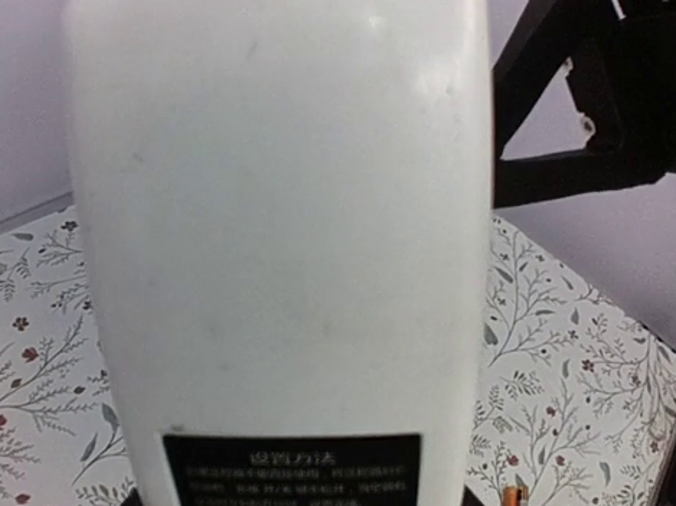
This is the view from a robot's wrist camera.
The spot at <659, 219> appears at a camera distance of 59.6 centimeters.
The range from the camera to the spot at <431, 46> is 5.1 centimeters.
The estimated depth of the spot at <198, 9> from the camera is 5.0 centimeters.
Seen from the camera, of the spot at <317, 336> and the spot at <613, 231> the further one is the spot at <613, 231>.
